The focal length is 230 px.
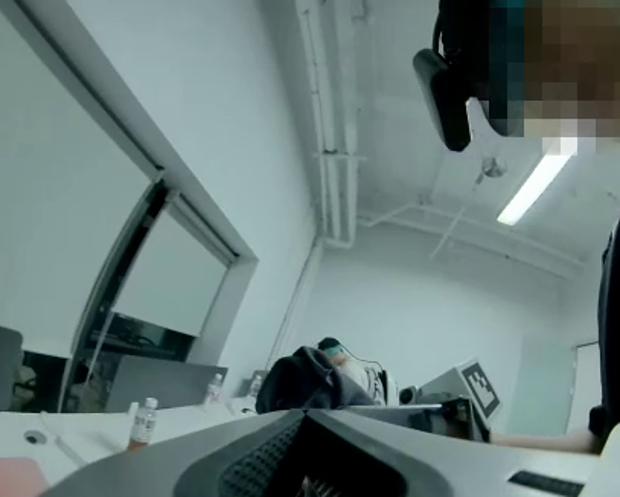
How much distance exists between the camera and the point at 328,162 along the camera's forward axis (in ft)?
6.562

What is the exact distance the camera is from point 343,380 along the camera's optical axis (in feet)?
0.518

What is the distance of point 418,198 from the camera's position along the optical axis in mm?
3016

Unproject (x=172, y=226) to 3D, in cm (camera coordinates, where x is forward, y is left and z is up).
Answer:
(109.0, 69.5, 13.5)

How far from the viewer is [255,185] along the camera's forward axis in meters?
1.416

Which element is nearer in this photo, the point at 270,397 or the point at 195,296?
the point at 270,397

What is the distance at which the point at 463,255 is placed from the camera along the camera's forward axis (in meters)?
3.033

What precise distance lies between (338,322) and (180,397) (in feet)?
6.907

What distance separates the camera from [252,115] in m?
1.239

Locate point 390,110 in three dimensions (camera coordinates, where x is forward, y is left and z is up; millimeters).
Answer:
(2146, -783, 1388)

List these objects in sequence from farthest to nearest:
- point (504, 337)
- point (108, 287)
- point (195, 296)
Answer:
point (504, 337) → point (195, 296) → point (108, 287)

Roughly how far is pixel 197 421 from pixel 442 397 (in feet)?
3.754

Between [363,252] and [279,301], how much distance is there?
4.874 feet

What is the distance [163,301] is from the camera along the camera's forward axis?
1081mm

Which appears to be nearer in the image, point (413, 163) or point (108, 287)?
point (108, 287)

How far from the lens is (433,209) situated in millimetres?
2834

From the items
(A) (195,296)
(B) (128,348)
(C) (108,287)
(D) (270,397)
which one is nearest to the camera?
(D) (270,397)

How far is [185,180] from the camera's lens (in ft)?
3.195

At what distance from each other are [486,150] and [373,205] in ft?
5.187

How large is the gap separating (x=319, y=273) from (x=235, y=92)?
234.7 centimetres

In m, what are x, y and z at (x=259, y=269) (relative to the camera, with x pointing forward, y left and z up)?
(1.657, 0.368, -0.144)

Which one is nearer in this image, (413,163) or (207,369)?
(207,369)

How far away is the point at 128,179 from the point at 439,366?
3.252 m
